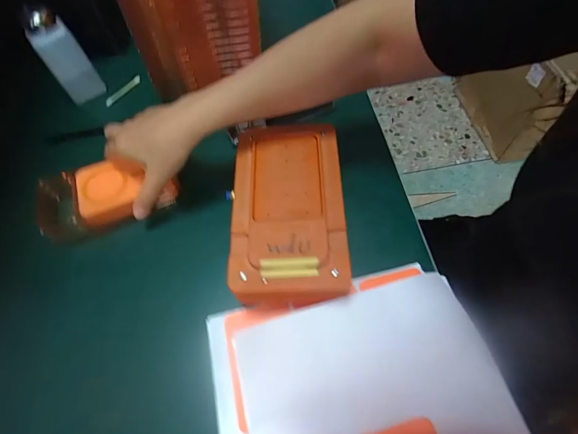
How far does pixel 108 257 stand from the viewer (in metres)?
0.523

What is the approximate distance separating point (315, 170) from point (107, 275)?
0.373 meters

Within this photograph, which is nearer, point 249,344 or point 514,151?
point 249,344

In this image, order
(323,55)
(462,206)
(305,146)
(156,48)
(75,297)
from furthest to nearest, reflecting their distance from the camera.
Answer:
(462,206), (75,297), (156,48), (305,146), (323,55)

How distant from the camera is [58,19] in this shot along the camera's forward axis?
1.525ft

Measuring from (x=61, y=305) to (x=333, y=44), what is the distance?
498 mm

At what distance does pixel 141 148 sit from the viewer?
0.357 metres

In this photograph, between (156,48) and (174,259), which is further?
(174,259)

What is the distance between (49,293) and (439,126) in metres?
1.500

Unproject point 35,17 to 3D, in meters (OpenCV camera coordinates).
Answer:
(-0.335, -0.264, 0.445)

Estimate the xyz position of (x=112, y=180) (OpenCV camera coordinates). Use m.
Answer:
(-0.216, -0.044, 0.413)

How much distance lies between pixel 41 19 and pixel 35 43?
3.2cm

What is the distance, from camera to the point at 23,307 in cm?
45.8

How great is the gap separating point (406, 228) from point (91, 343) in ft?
1.537

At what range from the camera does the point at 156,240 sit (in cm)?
54.7

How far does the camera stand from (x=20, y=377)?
17.16 inches

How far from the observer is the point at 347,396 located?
31.1 cm

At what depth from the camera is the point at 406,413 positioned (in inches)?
11.92

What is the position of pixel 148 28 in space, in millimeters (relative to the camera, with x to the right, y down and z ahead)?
(-175, -236, 419)

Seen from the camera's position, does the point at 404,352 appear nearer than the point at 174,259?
Yes

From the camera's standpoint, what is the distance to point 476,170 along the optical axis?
1.341 m

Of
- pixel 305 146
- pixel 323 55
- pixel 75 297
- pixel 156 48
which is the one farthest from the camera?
pixel 75 297

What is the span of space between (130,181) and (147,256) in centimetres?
17.5
